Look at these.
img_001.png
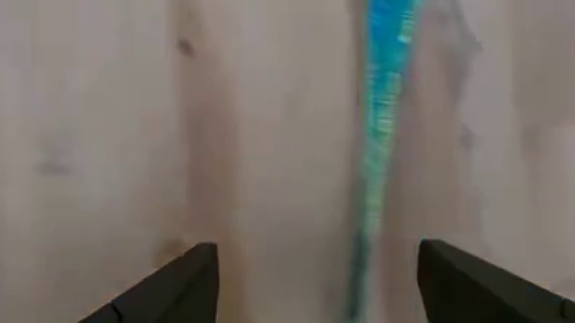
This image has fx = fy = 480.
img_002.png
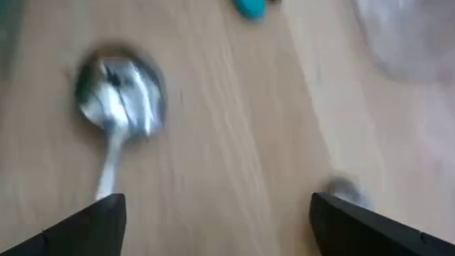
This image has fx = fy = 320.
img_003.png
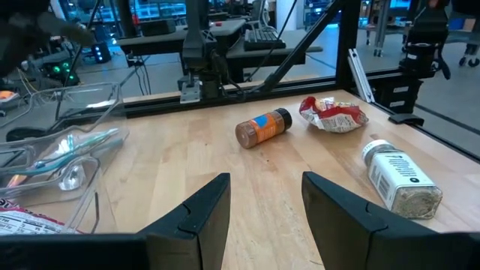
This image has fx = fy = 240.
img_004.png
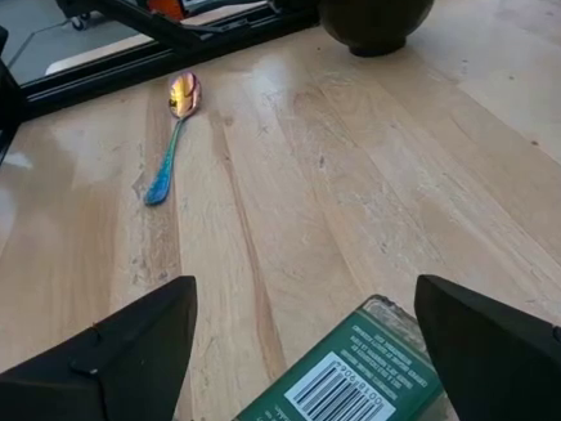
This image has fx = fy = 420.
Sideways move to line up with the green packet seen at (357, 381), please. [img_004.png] Right 0.020 meters
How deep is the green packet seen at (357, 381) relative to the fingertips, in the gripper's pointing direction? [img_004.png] 0.015 meters
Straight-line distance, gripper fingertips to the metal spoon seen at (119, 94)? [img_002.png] 0.057 meters
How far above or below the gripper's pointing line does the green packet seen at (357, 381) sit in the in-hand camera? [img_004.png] Down 0.044 meters
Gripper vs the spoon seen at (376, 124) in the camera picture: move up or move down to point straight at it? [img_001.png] Up
